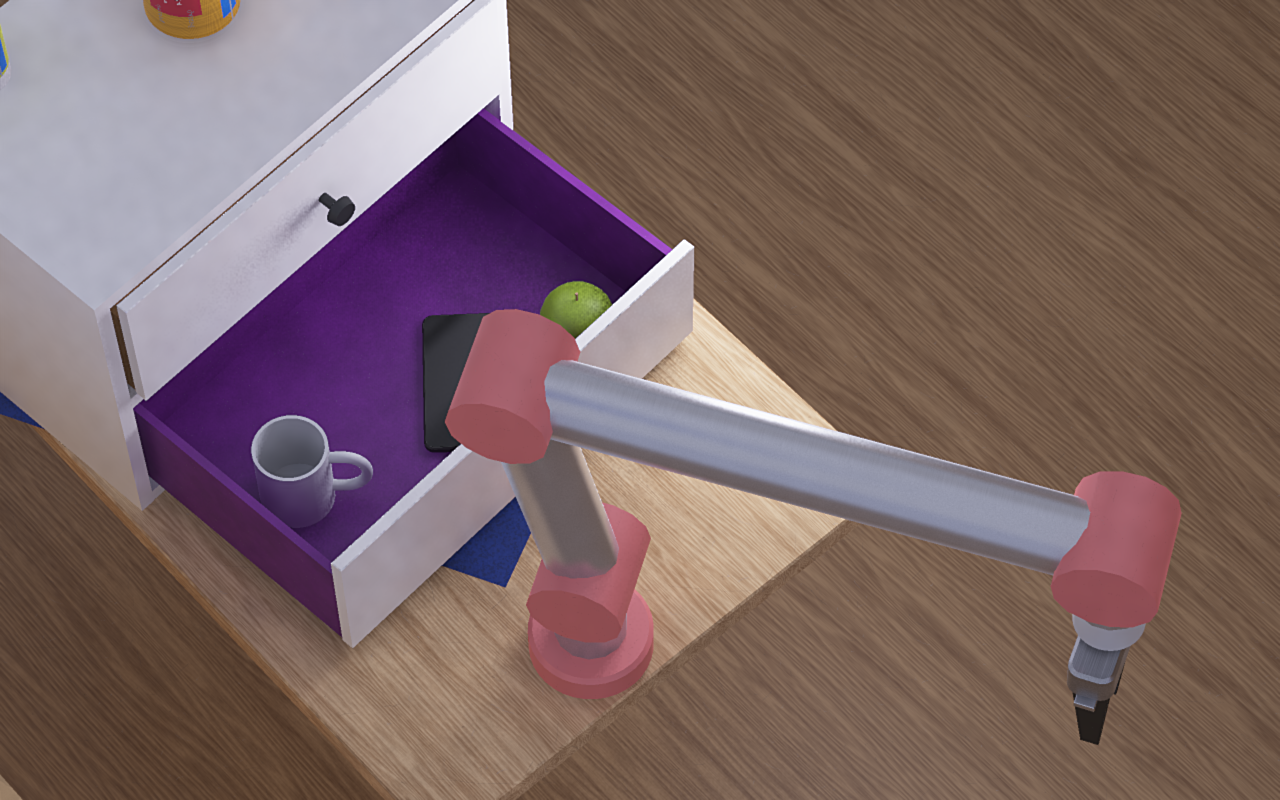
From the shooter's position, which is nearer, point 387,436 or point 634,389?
point 634,389

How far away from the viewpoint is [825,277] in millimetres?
4170

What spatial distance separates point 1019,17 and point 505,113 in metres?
1.151

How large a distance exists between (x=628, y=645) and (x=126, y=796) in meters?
0.858

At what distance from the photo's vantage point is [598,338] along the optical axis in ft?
10.549

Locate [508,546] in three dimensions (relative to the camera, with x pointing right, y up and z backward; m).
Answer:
(-0.117, -0.130, -3.276)

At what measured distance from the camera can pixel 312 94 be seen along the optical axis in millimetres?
3133

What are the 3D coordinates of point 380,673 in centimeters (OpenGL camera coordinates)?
(-22.6, -23.8, -321.0)

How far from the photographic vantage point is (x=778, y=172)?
13.934ft

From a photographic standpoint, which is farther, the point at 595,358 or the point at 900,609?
the point at 900,609

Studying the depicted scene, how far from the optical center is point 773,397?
132.17 inches

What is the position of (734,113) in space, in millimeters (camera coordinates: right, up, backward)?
(110, 334, -4292)

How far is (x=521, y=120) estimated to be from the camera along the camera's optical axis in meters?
4.288

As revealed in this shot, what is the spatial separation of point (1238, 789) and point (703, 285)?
83.7cm

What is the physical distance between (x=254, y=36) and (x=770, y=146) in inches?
47.32

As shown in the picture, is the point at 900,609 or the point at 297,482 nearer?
the point at 297,482

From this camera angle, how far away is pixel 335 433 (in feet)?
10.886

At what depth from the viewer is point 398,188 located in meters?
3.408

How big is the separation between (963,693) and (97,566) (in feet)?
3.087

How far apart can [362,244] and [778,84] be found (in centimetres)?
101.3

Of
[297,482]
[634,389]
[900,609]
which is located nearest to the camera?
[634,389]

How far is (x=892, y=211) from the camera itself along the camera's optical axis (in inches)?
166.05

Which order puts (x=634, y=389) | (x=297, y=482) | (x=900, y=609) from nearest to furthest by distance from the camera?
(x=634, y=389)
(x=297, y=482)
(x=900, y=609)
